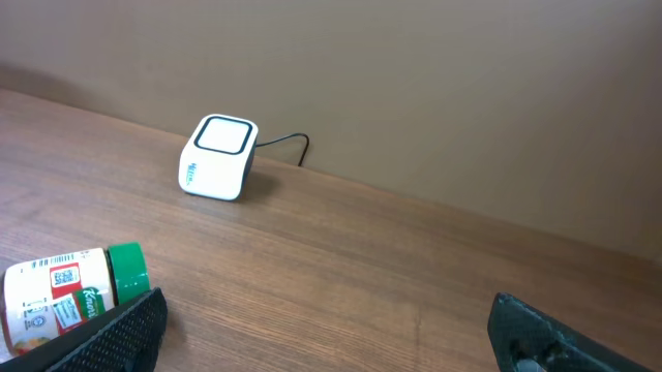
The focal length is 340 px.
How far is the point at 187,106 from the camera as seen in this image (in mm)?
630

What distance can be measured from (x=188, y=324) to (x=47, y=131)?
1.594ft

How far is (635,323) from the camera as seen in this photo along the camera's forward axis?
41.9cm

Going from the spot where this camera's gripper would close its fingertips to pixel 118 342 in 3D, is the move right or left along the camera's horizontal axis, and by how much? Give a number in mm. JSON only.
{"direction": "left", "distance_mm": 46}

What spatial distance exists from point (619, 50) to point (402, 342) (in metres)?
0.505

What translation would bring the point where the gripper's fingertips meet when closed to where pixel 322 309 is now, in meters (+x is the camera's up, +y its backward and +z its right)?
(-0.090, -0.241, -0.006)

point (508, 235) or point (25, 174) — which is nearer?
point (25, 174)

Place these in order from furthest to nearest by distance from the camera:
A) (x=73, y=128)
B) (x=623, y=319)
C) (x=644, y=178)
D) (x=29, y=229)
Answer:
1. (x=73, y=128)
2. (x=644, y=178)
3. (x=623, y=319)
4. (x=29, y=229)

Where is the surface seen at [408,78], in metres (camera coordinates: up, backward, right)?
(0.172, -0.537, 0.129)

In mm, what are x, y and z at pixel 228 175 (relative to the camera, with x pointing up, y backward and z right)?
(14, -462, -137)

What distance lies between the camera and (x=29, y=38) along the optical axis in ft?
2.072

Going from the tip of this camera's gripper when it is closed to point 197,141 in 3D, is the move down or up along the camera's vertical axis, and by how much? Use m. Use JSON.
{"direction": "up", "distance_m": 0.097}

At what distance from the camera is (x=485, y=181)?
0.584 m

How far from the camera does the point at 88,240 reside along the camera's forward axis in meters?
0.353

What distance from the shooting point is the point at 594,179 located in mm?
549

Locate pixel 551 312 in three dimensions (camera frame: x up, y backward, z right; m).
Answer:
(-0.155, -0.404, 0.272)

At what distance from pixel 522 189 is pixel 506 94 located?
17.1cm

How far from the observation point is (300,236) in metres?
0.439

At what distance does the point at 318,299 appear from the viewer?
346mm

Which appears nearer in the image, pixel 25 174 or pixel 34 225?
pixel 34 225

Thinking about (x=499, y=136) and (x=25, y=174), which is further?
(x=499, y=136)

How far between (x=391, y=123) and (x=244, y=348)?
42.0cm

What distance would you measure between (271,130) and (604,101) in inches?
21.03

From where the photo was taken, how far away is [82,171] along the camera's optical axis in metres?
0.468

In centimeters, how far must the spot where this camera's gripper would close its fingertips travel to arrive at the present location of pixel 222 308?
25.1

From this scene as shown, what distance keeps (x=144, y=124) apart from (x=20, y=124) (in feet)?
0.608

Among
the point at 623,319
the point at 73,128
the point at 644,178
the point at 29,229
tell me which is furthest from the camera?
the point at 73,128
